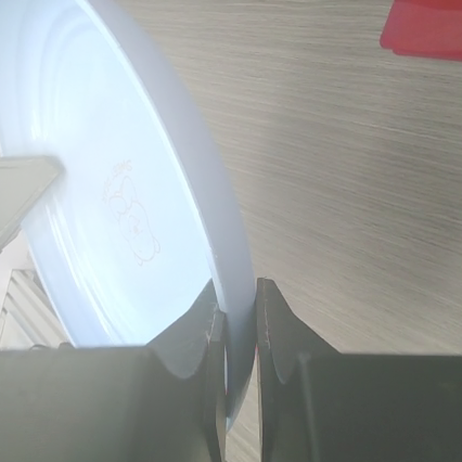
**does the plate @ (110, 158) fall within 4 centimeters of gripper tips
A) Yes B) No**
B

